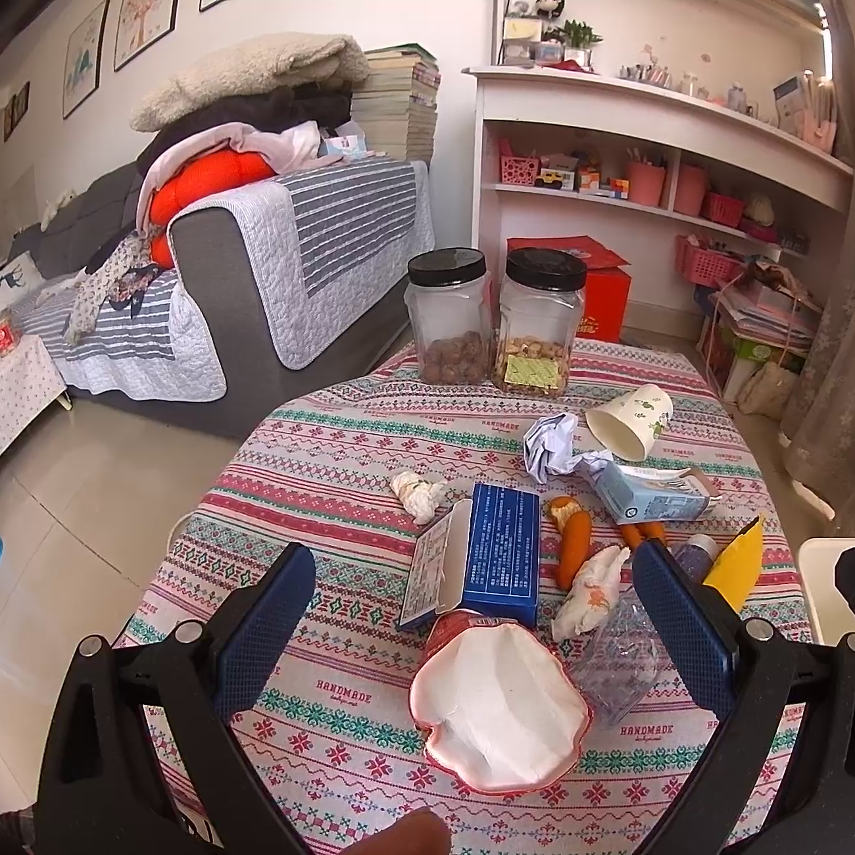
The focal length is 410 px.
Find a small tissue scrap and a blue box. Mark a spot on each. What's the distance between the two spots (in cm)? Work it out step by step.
Small tissue scrap: pixel (419, 494), depth ≈ 34.8 cm
Blue box: pixel (501, 549), depth ≈ 29.0 cm
Gap in the image plane ≈ 7.5 cm
Depth gap = 34.8 - 29.0 = 5.8 cm
Total distance = sqrt(gap in the image plane^2 + depth gap^2) = sqrt(7.5^2 + 5.8^2) = 9.5 cm
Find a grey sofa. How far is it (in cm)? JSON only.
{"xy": [232, 277], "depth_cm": 48.8}
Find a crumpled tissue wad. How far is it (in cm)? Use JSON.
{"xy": [586, 588], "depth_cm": 27.9}
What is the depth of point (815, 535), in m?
0.618
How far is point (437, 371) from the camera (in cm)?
50.8
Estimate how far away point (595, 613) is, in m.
0.263
